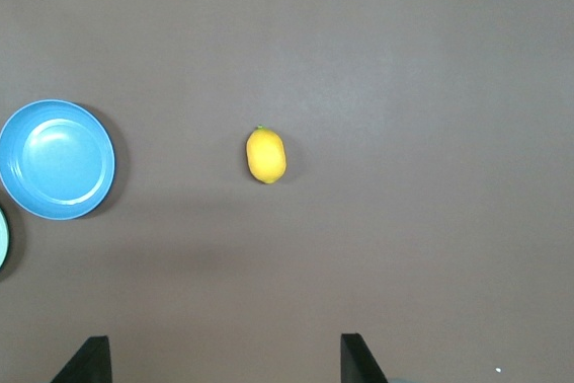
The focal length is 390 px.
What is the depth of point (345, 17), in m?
0.620
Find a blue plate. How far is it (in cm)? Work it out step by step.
Pixel: (55, 155)
Endpoints: (56, 99), (56, 219)
Apparent span = 219 − 99 = 120 px
Physical span ≈ 19.8 cm
Depth = focal length × physical span / apparent span = 390 × 19.8 / 120 = 64.3 cm
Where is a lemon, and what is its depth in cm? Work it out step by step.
Pixel: (264, 147)
Endpoints: (262, 125), (270, 182)
Apparent span = √((270 − 262)² + (182 − 125)²) = 58 px
Physical span ≈ 9.1 cm
Depth = focal length × physical span / apparent span = 390 × 9.1 / 58 = 61.2 cm
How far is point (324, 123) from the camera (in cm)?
64.4
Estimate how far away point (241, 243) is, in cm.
67.7
